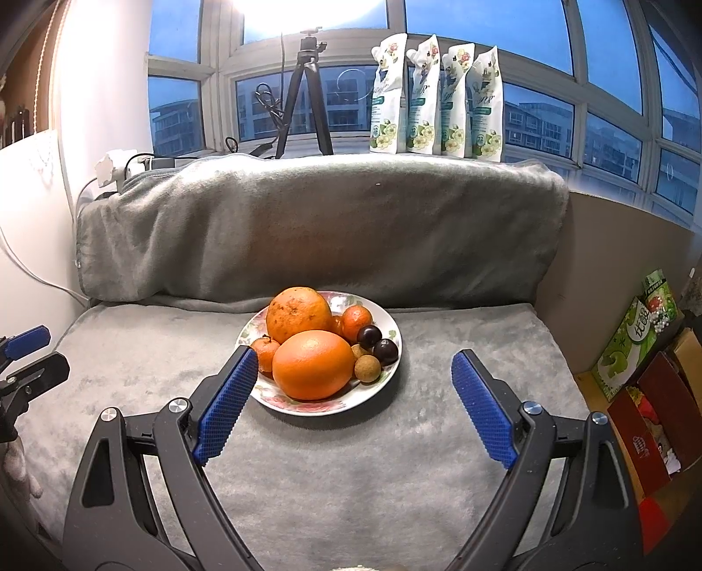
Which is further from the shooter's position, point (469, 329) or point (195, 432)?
point (469, 329)

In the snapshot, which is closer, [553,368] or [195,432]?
[195,432]

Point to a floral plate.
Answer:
(386, 321)

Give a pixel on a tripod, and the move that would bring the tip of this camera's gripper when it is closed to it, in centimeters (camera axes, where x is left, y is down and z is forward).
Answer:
(316, 95), offset (5.2, -29.3, 18.8)

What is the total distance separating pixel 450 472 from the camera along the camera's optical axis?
0.553 ft

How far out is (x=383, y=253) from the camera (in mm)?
328

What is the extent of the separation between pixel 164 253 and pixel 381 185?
312mm

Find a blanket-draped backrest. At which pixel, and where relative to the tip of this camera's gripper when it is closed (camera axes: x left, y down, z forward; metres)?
(316, 229), offset (0.044, -0.092, 0.180)

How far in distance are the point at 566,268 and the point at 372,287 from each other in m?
0.32

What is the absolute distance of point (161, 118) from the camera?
633 millimetres

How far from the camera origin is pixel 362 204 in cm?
29.5

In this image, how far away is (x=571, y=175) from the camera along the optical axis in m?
0.92

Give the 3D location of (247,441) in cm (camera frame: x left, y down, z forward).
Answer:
(9.7, 15.0, 20.1)

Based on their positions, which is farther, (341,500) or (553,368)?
(553,368)

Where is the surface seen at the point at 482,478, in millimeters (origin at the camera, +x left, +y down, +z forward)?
(-106, 165, 157)

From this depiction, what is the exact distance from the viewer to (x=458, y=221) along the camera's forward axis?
300 millimetres

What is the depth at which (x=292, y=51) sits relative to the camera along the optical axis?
73.2cm

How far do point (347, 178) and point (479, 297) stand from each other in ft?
0.78

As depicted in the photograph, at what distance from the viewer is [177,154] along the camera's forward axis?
776mm

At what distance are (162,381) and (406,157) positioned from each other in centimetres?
40.2
